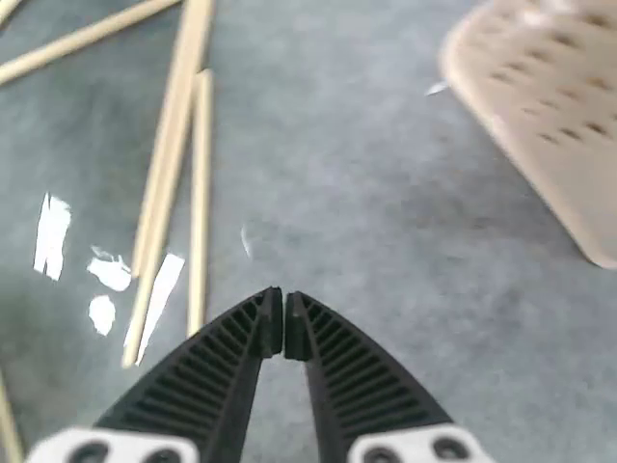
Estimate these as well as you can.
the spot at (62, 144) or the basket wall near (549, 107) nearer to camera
The basket wall near (549, 107).
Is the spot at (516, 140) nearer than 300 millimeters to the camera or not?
Yep.
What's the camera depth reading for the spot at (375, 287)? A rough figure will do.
220 millimeters.
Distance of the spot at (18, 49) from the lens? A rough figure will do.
205 millimeters.
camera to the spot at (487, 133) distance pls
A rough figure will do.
215 millimeters.
